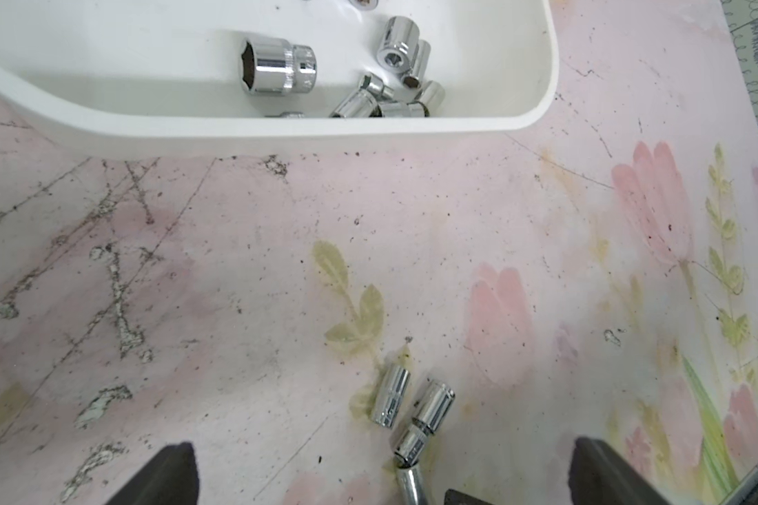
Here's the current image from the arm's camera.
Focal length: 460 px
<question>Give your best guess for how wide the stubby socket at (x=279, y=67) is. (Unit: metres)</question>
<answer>roughly 0.034 m</answer>
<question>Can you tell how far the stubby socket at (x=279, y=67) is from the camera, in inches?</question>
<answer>roughly 8.2 in</answer>
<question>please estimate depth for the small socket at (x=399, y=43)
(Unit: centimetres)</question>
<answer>roughly 24.9 cm</answer>
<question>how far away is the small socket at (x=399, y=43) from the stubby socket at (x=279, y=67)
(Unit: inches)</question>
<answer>roughly 2.8 in</answer>
